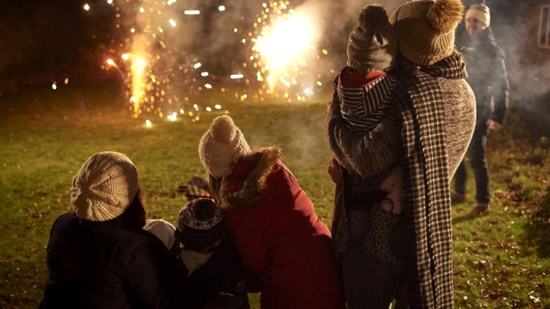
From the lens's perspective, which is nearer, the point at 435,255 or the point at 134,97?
the point at 435,255

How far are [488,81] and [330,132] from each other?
6.03m

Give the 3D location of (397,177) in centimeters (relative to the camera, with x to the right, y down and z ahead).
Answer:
(70, 13, 298)

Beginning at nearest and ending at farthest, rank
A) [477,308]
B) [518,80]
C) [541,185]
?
[477,308] → [541,185] → [518,80]

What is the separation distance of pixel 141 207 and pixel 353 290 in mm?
1447

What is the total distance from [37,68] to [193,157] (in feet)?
39.0

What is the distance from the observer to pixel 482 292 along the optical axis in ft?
20.3

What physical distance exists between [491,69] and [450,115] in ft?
19.9

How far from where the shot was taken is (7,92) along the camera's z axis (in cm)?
1950

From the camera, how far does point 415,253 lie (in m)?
2.85

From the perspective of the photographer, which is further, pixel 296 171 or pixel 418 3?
pixel 296 171

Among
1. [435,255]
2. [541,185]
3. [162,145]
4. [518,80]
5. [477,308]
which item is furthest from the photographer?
[518,80]

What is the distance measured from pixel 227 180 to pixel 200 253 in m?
0.51

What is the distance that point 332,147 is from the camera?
306 cm

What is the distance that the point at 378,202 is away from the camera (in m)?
3.01

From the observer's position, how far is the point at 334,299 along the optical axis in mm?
3416

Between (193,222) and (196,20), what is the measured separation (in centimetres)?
2079

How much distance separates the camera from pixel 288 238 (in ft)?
11.0

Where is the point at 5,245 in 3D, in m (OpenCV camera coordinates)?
(-3.98, 1.35, 7.53)

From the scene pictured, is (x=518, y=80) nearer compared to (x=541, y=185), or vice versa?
(x=541, y=185)

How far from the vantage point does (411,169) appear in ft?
9.20

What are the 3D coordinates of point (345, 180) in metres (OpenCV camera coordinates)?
(0.44, 0.16, 3.16)

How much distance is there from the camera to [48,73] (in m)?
21.3
